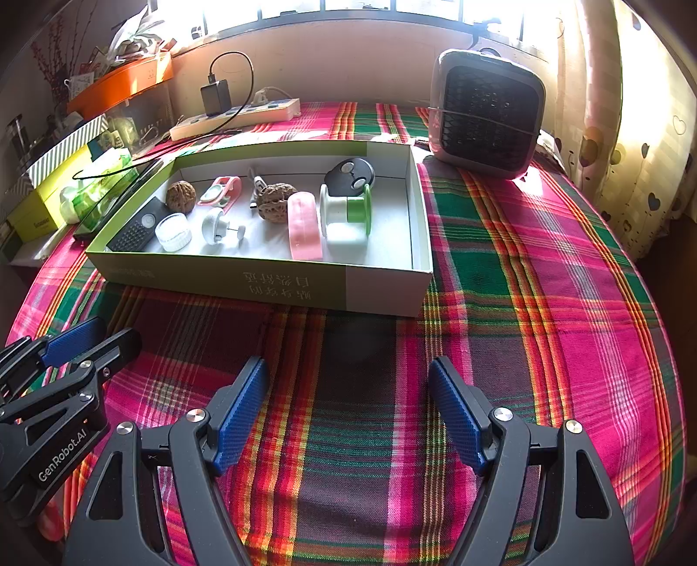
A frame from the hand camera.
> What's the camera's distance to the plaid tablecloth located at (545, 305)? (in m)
Close to 0.140m.
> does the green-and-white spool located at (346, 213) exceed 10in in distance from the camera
no
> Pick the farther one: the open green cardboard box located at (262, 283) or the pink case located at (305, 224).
It would be the pink case.
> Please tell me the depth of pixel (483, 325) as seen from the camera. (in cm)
Roughly 13.4cm.
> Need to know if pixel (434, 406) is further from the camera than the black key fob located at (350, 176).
no
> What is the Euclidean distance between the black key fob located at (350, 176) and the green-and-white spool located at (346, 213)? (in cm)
It's about 5.0cm.
